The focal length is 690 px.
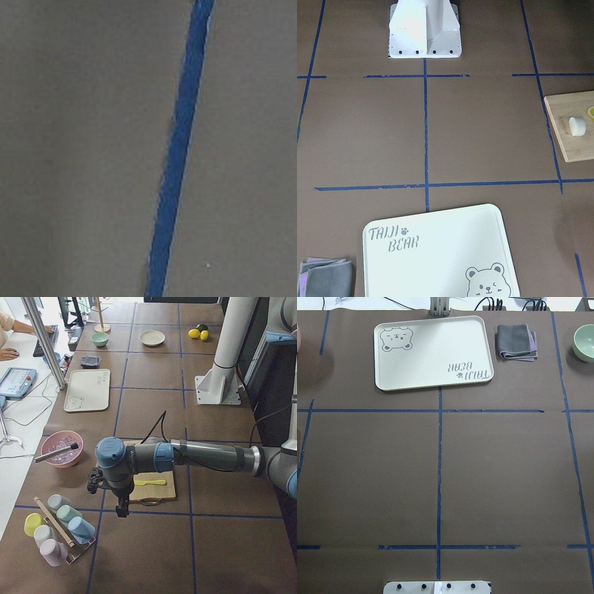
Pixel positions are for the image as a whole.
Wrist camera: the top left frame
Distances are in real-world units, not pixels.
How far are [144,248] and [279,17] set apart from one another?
13.4 centimetres

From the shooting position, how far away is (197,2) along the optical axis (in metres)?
0.34

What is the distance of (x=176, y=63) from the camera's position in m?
0.34

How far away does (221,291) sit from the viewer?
359mm

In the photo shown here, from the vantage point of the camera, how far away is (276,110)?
1.139 feet

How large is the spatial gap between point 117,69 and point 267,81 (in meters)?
0.07

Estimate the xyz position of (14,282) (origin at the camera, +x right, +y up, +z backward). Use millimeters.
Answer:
(-68, -67, -359)

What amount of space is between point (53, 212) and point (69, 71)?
7.2cm

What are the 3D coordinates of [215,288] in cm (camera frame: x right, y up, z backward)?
(3.3, -7.0, -35.9)

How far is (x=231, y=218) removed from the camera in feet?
1.16

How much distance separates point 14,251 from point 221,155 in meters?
0.12

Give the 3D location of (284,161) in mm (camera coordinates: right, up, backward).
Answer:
(68, -6, -350)

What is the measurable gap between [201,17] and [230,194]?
0.09 metres

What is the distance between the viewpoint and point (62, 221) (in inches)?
13.97

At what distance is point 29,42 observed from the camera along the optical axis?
1.127 ft

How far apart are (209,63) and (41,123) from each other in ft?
0.29

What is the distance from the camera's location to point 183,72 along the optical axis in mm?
345

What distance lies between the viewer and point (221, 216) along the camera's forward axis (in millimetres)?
354
